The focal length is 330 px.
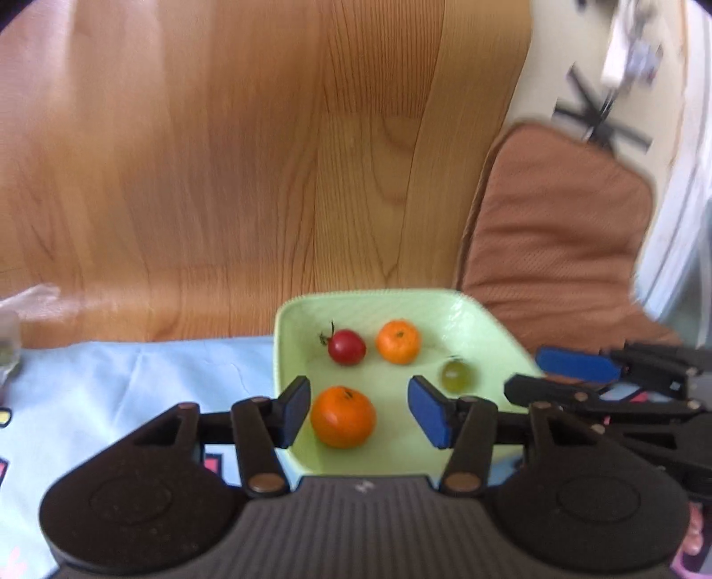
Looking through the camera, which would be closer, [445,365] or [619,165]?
[445,365]

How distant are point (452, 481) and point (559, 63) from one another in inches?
16.02

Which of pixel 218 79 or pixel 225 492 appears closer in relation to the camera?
pixel 225 492

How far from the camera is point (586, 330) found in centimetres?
33.6

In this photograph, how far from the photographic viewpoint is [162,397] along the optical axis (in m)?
0.22

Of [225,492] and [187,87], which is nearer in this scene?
[225,492]

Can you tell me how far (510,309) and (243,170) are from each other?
318mm

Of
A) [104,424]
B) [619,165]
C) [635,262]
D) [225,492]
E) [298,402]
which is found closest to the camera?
[225,492]

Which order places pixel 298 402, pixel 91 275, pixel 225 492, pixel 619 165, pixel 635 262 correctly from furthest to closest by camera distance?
pixel 635 262 → pixel 619 165 → pixel 91 275 → pixel 298 402 → pixel 225 492

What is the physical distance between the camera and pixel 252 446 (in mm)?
72

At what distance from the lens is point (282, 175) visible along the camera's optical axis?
0.874ft

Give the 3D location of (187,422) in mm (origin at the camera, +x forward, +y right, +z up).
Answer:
(80, -50, -33)

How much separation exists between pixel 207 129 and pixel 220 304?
0.17 meters

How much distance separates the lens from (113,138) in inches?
7.78

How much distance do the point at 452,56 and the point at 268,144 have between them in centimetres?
17.4

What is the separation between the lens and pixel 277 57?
0.19m

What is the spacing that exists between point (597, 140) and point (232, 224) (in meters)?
0.43

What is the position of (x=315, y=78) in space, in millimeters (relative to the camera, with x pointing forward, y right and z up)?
(212, -38, 178)

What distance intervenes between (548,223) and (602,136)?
5.97 inches

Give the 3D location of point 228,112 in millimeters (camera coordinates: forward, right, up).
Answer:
(215, -109, 155)

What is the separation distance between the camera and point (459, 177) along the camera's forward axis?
30.6 cm

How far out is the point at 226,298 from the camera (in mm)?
317

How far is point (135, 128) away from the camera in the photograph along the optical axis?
20.0cm
